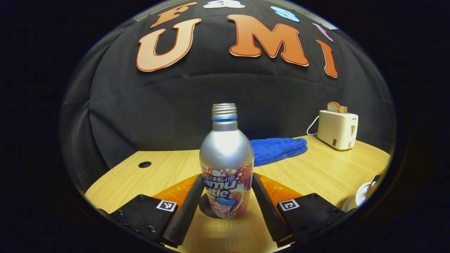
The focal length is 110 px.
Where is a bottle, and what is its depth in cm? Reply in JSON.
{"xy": [226, 165], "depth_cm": 9.1}
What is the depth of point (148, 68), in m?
0.294
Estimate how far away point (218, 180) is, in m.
0.095
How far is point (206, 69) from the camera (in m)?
0.321
